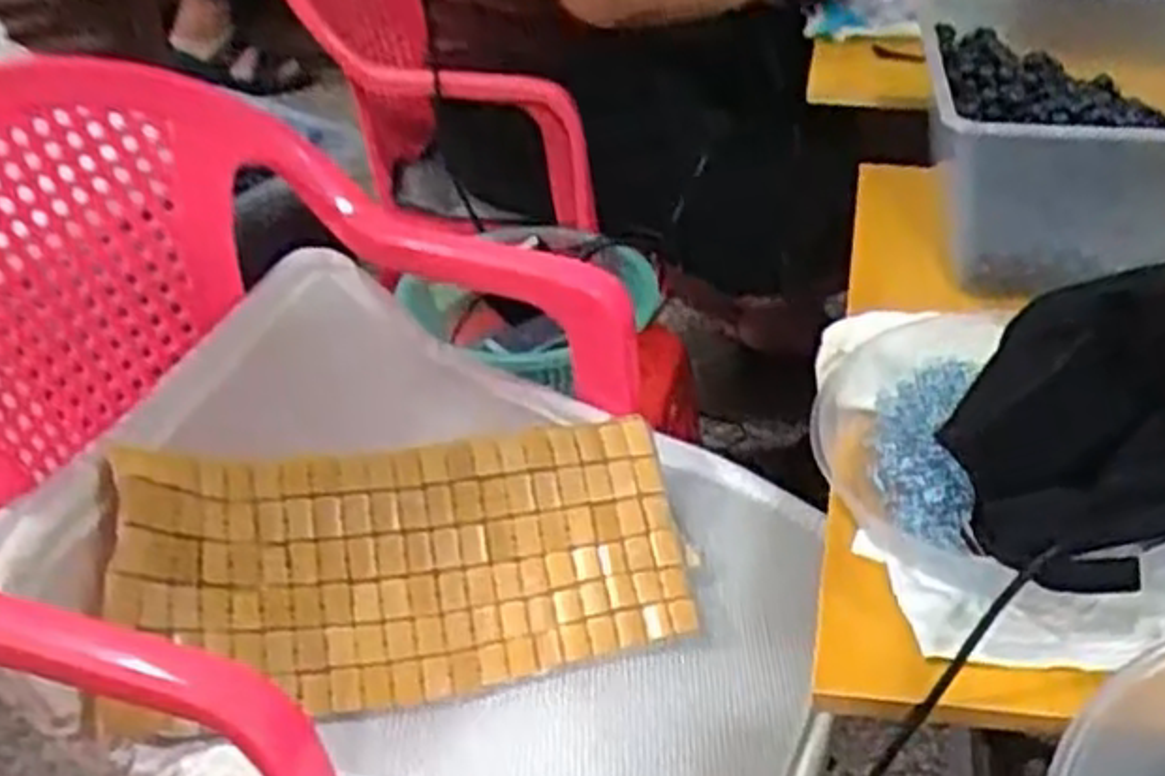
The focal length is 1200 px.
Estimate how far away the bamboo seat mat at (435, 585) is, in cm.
78.7
